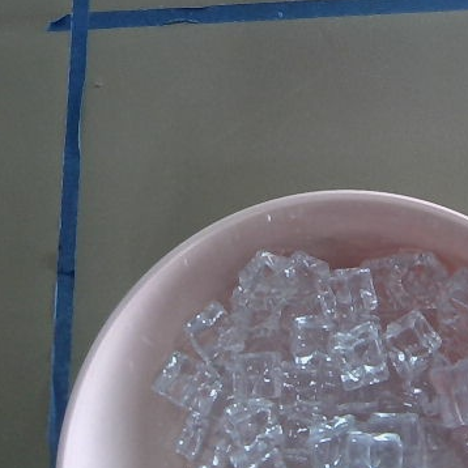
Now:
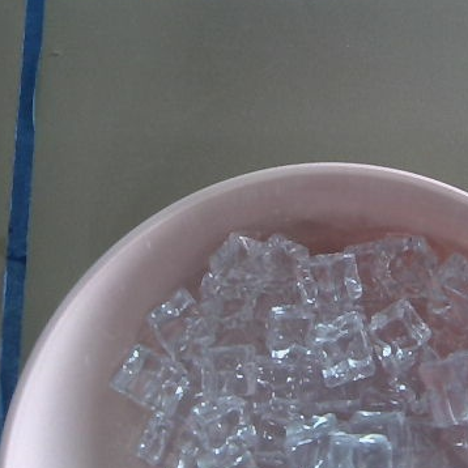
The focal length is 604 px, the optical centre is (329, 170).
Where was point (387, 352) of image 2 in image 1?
[401, 358]
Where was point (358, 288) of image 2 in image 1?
[374, 300]
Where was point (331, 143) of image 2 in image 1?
[349, 163]
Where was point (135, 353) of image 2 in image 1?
[173, 359]
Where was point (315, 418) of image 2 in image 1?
[336, 419]
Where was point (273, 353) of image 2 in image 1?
[297, 359]
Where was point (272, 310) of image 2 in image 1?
[296, 320]
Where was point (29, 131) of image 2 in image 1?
[75, 156]
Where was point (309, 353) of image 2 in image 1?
[329, 360]
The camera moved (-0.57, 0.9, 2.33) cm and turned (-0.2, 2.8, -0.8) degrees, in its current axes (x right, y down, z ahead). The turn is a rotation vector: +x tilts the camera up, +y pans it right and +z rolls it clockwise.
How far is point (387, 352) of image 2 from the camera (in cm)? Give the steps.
Same point in image 1: (401, 358)
Lens distortion: small
Without the rotation = (401, 358) rotated by (0.2, -2.8, 0.8) degrees = (369, 356)
Parallax in x = 369 - 387 = -18 px
Pixels from centre = 369 - 329 = 40 px
Depth = (focal length · move right - pixels from centre · move ahead) / parallax = (604 · (-0.57) - 40 · 2.33) / (-18) = (-344.28 - 93.2) / (-18) = -437.48 / (-18) = 24.3 cm
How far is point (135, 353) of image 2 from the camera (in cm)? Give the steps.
Same point in image 1: (173, 359)
Lens distortion: small
Without the rotation = (173, 359) rotated by (0.2, -2.8, 0.8) degrees = (139, 357)
Parallax in x = 139 - 135 = 4 px, too small to triangulate
Estimated depth ≈ 23.6 cm
